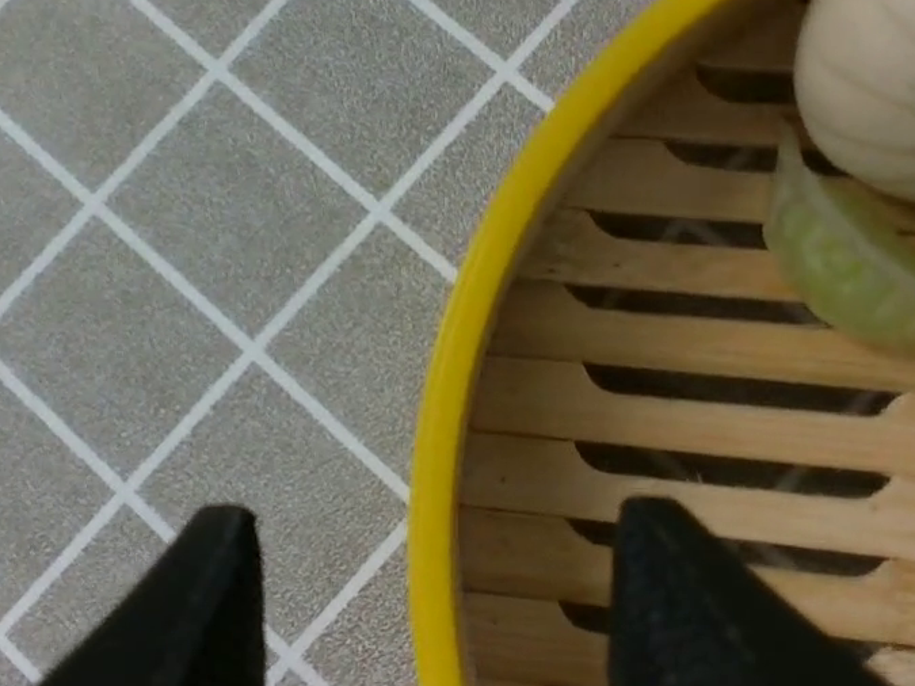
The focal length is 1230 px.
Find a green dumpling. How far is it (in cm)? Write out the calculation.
Location: (860, 275)
Opposite edges: (819, 316), (893, 231)
Size in pixels = √((893 - 819)² + (316 - 231)²) = 113 px
Real size ≈ 1.9 cm
Depth = focal length × real size / size in pixels = 1230 × 1.9 / 113 = 20.7 cm
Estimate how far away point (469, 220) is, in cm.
25.8
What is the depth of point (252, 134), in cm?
26.8
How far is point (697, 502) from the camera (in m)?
0.220
